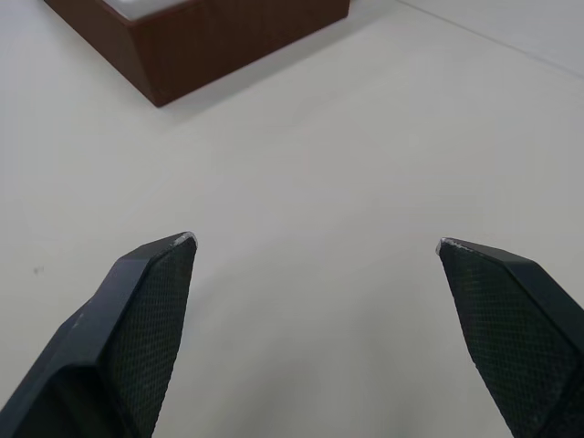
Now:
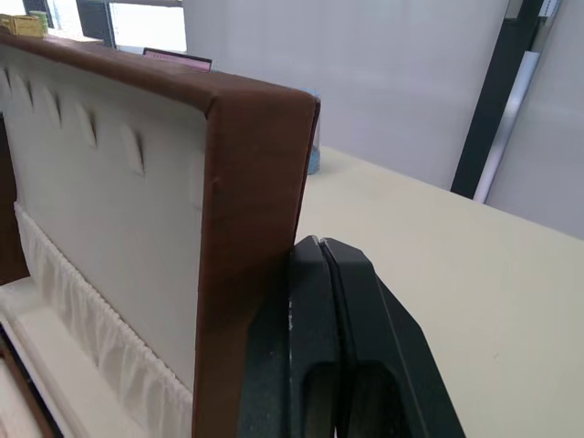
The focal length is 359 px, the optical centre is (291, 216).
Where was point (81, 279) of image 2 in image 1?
out of view
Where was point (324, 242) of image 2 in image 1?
on the gripper
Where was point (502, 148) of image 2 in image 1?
out of view
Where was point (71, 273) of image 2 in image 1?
out of view
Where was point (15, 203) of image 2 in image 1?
out of view
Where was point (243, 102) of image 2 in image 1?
moved
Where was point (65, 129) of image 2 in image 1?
out of view
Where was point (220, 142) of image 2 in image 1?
moved
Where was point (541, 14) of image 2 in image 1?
out of view
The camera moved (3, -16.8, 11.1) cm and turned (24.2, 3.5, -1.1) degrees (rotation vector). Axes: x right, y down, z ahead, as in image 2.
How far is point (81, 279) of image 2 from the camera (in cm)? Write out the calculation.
Match in image 1: out of view, so can't triangulate
Depth by eye ≈ 18.1 cm
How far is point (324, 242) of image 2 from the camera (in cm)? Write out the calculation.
Match in image 1: it moves with the camera, so can't triangulate
Depth by eye ≈ 8.5 cm
